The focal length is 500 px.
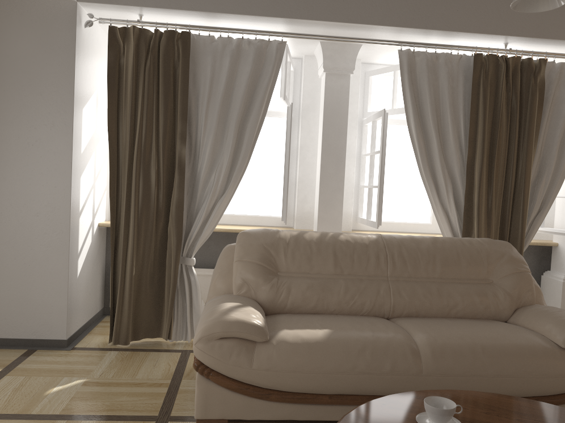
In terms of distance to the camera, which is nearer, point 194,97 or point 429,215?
point 194,97

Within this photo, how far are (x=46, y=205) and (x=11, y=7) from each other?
4.26ft

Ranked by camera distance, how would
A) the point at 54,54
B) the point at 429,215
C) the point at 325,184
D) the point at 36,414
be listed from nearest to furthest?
the point at 36,414 → the point at 54,54 → the point at 325,184 → the point at 429,215

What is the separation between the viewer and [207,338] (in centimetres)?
226

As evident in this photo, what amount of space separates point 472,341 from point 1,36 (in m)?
3.35

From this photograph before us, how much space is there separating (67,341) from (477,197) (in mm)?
3014

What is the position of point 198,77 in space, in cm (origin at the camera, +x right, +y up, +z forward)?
(-59, 95, 355)

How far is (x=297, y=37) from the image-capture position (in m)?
3.57

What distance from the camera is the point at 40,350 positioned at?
3.33m

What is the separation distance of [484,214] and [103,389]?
2769 millimetres

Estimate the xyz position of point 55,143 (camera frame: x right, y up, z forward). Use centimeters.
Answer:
(-150, 45, 332)

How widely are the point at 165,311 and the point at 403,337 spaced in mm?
1840

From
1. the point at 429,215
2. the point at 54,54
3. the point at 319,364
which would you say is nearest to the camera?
the point at 319,364

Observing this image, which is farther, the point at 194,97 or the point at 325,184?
the point at 325,184

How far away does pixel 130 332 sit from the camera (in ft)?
11.7

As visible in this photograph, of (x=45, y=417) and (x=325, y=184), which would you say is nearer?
(x=45, y=417)

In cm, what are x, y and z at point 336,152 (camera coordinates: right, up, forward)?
(43, 47, 400)

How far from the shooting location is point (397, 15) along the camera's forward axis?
345cm

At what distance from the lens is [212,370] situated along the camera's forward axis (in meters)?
2.29

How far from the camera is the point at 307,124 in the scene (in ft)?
14.2

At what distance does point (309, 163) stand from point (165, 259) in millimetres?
1507

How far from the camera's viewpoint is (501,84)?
3611 millimetres

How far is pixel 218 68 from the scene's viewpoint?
3.55m
